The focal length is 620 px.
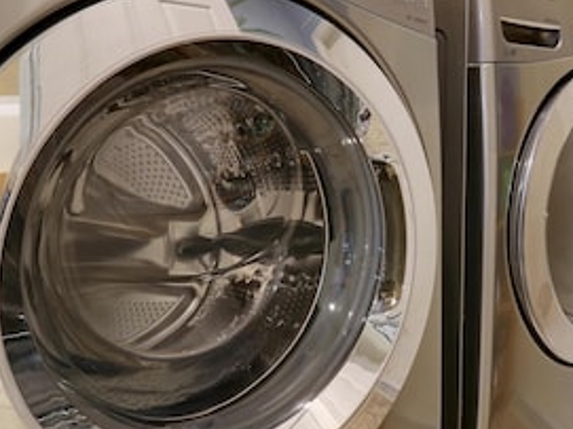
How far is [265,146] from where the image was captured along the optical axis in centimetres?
75

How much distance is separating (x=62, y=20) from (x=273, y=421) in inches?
17.9

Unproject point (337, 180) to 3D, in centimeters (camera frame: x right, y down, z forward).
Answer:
(7, -4, 75)

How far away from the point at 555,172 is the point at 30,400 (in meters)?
0.75

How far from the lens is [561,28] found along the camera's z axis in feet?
3.01

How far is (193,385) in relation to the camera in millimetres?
761

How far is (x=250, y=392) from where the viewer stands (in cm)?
77

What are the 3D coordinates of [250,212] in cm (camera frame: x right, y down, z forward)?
(-4, -1, 77)

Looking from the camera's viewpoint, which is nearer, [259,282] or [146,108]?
[146,108]

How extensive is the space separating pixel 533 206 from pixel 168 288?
1.66 feet

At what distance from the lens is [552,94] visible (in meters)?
0.90

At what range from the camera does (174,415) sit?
73cm

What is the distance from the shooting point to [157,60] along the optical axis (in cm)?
59

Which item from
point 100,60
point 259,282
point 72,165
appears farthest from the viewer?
point 259,282

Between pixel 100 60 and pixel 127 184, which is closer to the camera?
pixel 100 60

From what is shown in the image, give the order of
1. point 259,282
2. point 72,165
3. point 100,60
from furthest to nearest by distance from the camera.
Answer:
point 259,282 → point 72,165 → point 100,60

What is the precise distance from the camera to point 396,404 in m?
0.77

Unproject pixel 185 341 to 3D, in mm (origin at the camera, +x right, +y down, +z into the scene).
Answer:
(-107, 142, 774)

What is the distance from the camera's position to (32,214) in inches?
24.0

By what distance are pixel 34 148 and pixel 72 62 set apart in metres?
0.07

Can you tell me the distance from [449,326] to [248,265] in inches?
12.6

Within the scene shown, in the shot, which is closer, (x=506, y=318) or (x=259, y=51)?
(x=259, y=51)

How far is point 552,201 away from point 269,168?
507mm
